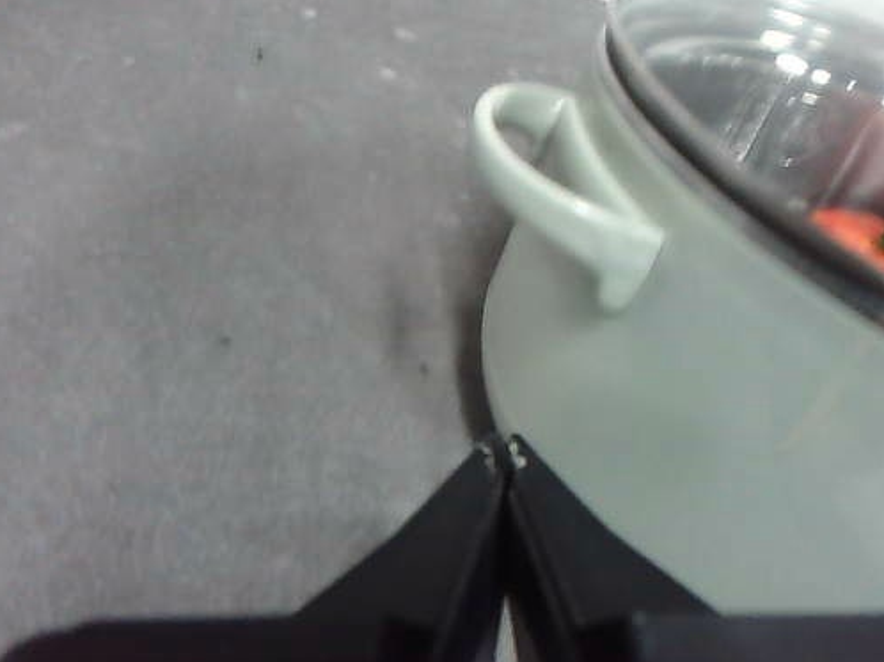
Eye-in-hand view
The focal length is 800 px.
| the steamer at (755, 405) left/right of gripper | Right. |
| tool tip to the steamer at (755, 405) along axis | 5 centimetres. |
